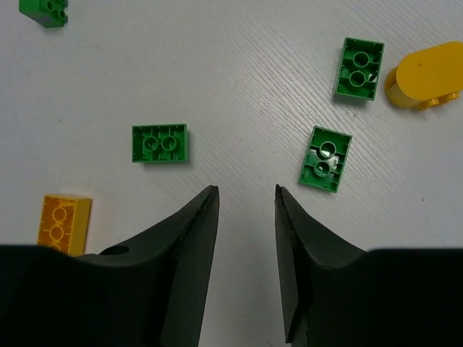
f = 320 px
<question>Seen from the wrist camera, if the arm fetches the green brick located at (327, 153) and brings it back to the gripper's starting point, is the trip out a move to the left?</question>
<answer>No.</answer>
<question>Scanning the photo from top to bottom, do you reach the green brick located at (327, 153) after the yellow block located at (66, 214)?</question>
<answer>No.</answer>
<question>If y counts upward from the bottom of the image, does max(y of the green brick located at (327, 153), y of the yellow block located at (66, 214)) equal the y of the green brick located at (327, 153)?</question>
<answer>Yes.</answer>
<question>Pushing the green brick located at (327, 153) from its right side in the image, would it travel toward the middle or the edge of the photo?</question>
<answer>The middle.</answer>
